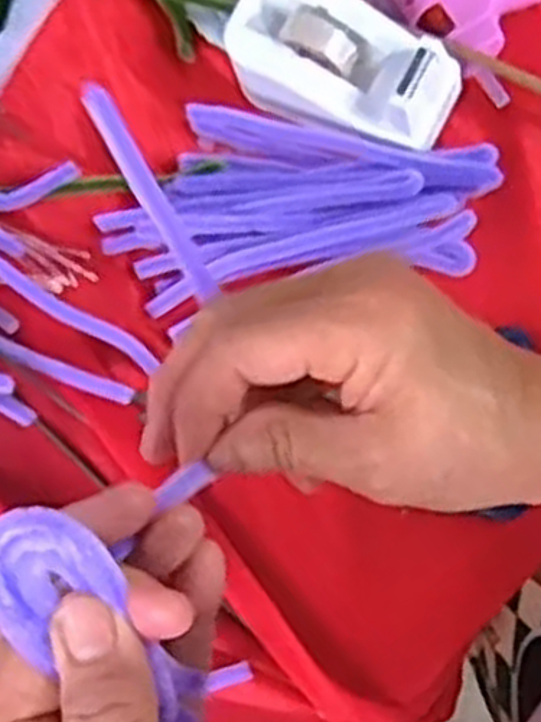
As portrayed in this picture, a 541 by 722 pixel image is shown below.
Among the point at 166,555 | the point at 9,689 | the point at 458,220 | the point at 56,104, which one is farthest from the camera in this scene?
the point at 56,104

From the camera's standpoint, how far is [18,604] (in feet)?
0.826

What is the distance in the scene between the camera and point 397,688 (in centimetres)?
42.1

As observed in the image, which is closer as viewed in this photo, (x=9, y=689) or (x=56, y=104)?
(x=9, y=689)

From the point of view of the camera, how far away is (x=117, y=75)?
0.556m

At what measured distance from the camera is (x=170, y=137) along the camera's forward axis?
1.771ft

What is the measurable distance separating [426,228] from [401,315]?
21.3 cm

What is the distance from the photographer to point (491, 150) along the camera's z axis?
0.507 metres

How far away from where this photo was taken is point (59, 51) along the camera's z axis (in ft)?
1.835

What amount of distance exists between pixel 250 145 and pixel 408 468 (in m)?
0.265

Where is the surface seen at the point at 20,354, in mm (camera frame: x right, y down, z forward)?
(-108, -2, 491)

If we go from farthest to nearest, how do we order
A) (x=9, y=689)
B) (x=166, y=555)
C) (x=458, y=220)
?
(x=458, y=220), (x=166, y=555), (x=9, y=689)

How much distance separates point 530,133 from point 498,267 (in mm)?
73

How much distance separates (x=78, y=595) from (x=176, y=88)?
0.354 metres

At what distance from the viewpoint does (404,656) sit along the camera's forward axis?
1.409 ft

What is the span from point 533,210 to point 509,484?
0.731ft

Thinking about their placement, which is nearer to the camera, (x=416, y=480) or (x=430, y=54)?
(x=416, y=480)

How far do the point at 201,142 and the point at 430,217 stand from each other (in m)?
0.118

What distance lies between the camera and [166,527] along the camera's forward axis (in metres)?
0.282

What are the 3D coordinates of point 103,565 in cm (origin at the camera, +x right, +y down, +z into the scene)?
(-3.8, 4.7, 25.0)

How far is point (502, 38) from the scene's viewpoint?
534 mm

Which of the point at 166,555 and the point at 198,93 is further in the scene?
the point at 198,93

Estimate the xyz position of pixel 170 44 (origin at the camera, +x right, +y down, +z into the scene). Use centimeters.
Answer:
(-4.8, -15.4, 56.5)
